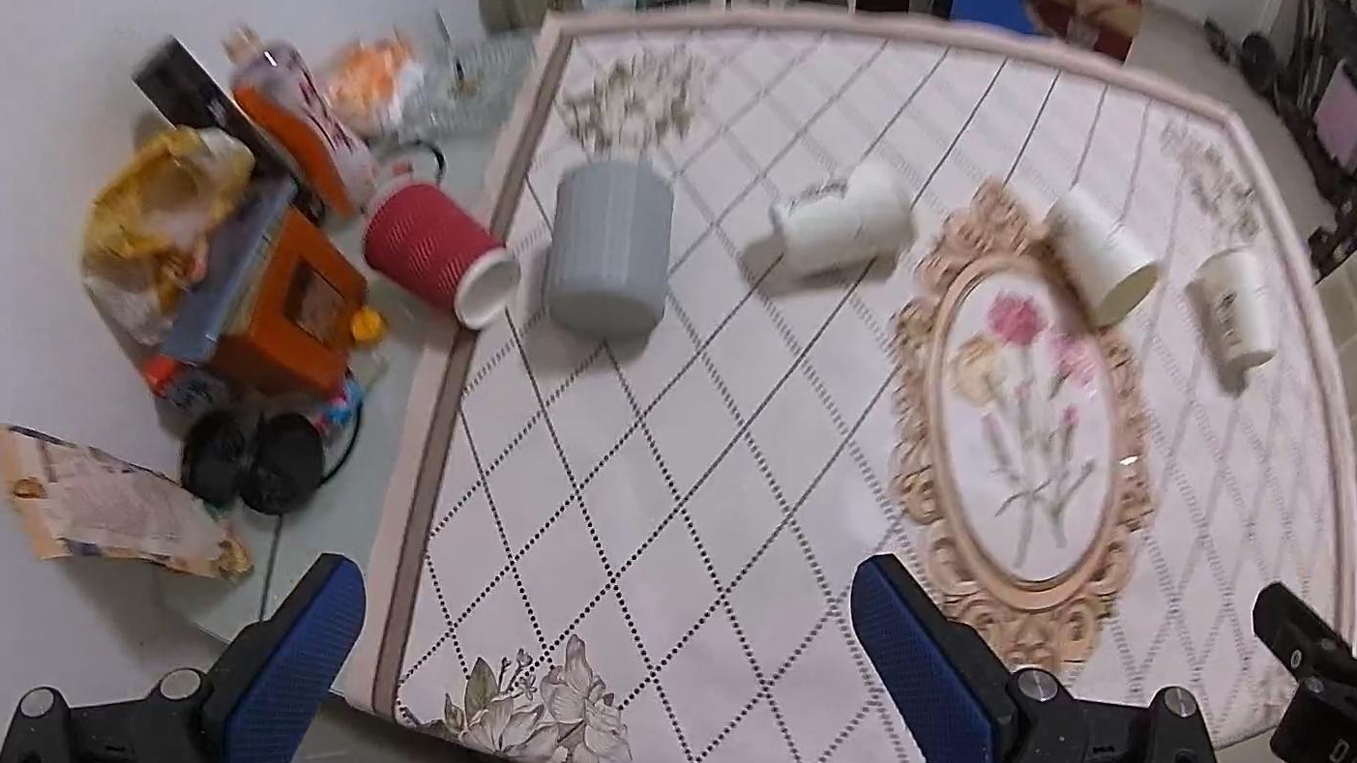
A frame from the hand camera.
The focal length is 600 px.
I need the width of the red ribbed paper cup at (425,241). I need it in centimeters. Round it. Maybe 7 centimeters.
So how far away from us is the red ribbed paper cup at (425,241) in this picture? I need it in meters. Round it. Depth: 0.40 meters.
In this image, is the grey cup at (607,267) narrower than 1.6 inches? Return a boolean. False
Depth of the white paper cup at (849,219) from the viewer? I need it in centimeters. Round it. That's 35 centimeters.
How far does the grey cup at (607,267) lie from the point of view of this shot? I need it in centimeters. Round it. Estimated at 36 centimeters.
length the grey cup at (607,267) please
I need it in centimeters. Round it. Roughly 12 centimeters at its longest.
